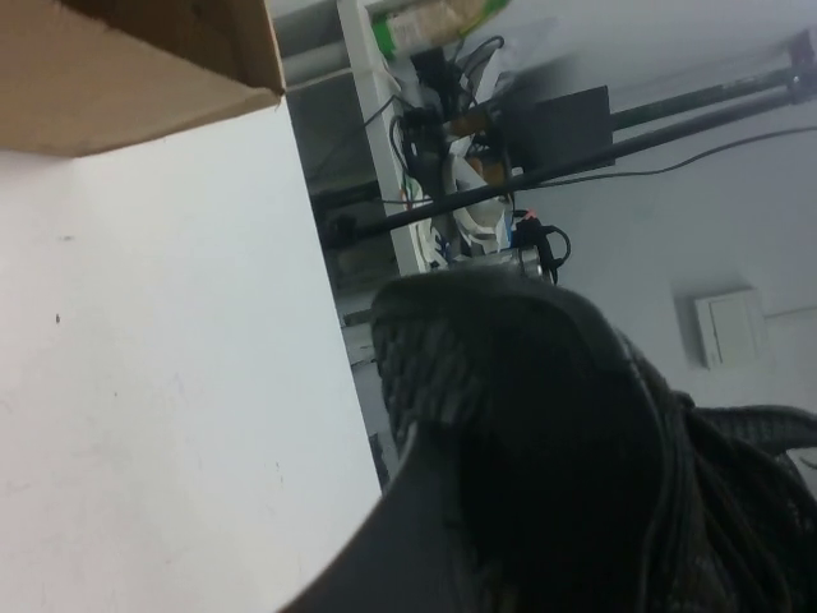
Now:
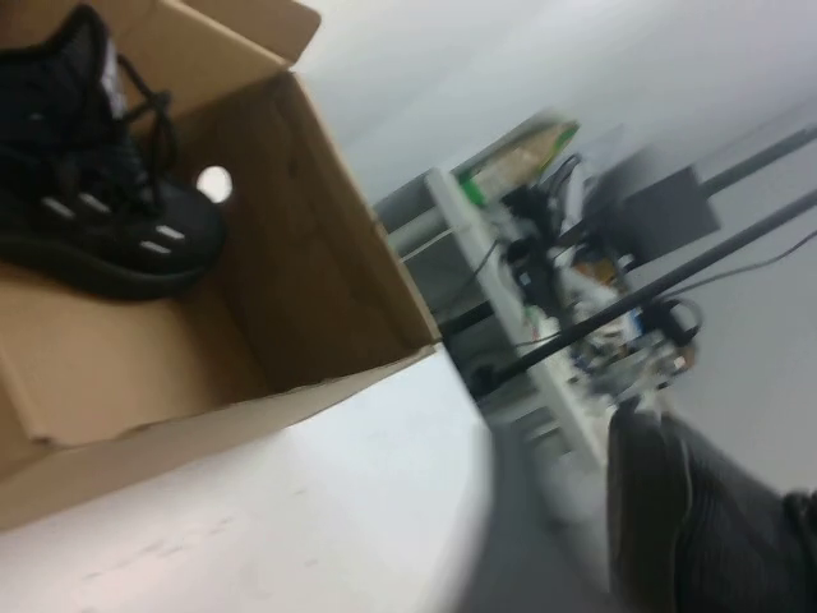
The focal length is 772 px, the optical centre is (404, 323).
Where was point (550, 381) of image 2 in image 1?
[412, 254]
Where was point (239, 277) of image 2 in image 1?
out of view
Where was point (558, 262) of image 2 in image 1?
[453, 148]
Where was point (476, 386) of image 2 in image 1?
[333, 235]
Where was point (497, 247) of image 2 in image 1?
[393, 103]
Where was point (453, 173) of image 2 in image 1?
[369, 9]
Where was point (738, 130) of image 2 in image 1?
[659, 70]
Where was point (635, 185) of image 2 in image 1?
[548, 92]
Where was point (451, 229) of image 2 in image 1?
[351, 68]
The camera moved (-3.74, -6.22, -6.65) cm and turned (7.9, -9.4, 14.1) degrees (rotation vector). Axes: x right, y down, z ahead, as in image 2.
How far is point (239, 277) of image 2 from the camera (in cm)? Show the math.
Match in image 1: out of view, so can't triangulate
Depth by eye ≈ 53.2 cm
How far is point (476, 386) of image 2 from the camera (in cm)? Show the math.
Match in image 1: (333, 235)
Lens distortion: small
Without the rotation = (333, 235) rotated by (-7.9, 9.4, -14.1) degrees = (453, 345)
Parallax in y = 345 - 386 = -41 px
Pixels from centre = 345 - 323 = 22 px
Depth = (focal length * move down - pixels from centre * move ahead) / parallax = (772 * (-6.22) - 22 * (-6.65)) / (-41) = (-4801.84 - (-146.3)) / (-41) = -4655.54 / (-41) = 113.5 cm
